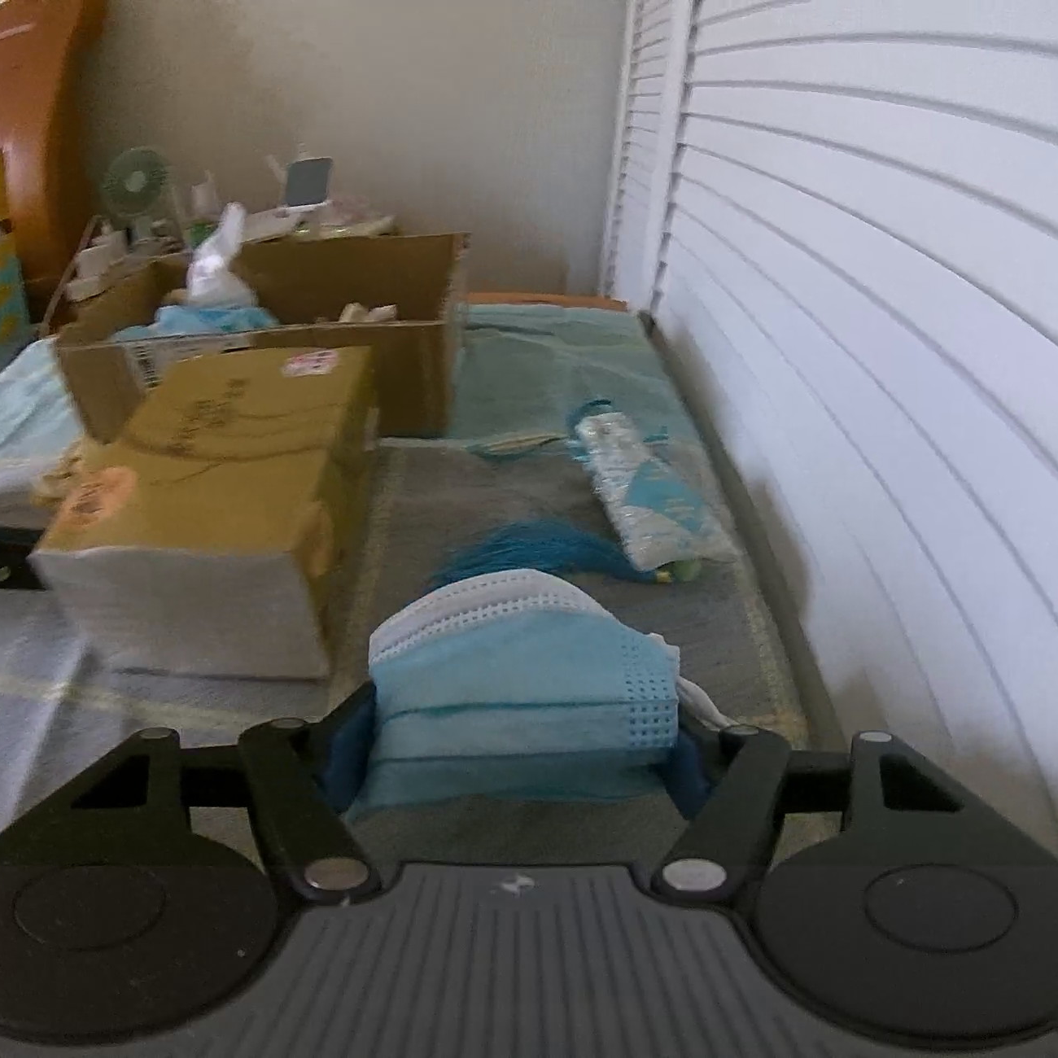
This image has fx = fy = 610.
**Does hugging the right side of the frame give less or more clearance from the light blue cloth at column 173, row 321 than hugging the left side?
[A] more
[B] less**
[A]

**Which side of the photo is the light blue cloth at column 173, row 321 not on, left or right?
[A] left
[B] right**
[B]

